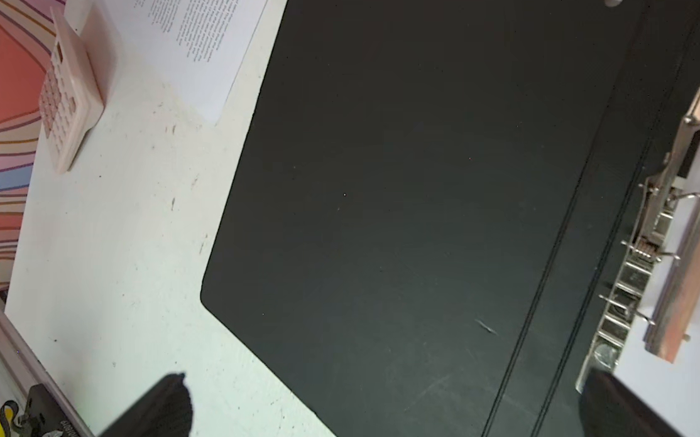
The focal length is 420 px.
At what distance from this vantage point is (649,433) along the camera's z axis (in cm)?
7.4

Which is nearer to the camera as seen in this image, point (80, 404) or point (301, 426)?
point (301, 426)

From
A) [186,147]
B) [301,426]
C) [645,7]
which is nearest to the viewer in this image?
[645,7]

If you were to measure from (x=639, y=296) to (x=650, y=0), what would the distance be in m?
0.125

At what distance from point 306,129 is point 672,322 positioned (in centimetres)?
22.8

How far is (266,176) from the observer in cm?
32.1

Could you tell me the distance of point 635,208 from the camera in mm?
180

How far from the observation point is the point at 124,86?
452mm

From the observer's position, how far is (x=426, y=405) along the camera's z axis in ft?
0.799

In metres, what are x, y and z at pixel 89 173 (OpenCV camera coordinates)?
(-0.287, -0.051, 0.491)

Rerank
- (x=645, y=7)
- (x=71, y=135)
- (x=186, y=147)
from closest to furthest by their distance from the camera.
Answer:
(x=645, y=7), (x=186, y=147), (x=71, y=135)

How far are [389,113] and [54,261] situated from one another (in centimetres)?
47.2

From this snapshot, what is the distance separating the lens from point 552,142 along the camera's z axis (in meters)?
0.199

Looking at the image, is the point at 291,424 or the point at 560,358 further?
the point at 291,424

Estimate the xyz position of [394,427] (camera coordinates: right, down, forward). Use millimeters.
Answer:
(27, 109, 256)

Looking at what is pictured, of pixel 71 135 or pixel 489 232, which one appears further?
pixel 71 135

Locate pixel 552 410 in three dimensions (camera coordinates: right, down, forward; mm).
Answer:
(96, 83, 204)

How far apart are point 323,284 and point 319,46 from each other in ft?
0.506

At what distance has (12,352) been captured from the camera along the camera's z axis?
1.948 feet

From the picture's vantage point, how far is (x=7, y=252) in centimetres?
65.8

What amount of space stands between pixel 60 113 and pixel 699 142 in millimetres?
576

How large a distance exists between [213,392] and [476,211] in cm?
24.9

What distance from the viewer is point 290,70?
30.7 centimetres
